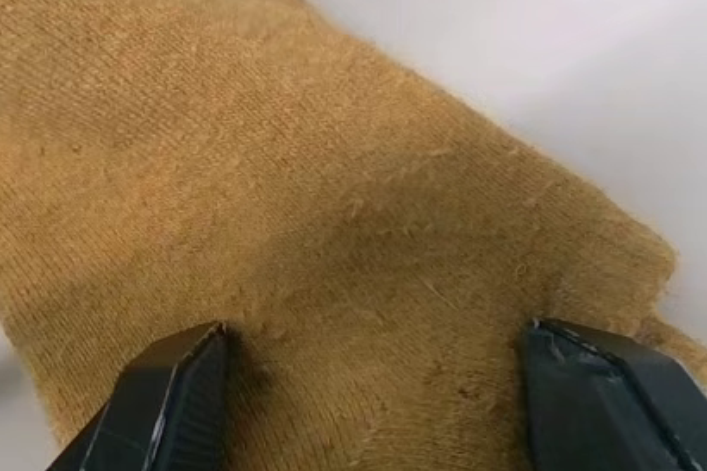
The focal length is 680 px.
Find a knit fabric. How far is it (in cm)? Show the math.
Position in the image: (150, 145)
Endpoints: (46, 401), (476, 114)
Apparent size = sqrt((476 - 46)**2 + (401 - 114)**2) = 517 px
Real size ~ 7.7 cm
Distance = focal length * real size / apparent size = 680 * 7.7 / 517 = 10.1 cm
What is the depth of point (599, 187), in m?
0.105
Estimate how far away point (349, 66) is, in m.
0.106
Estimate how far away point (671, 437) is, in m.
0.064
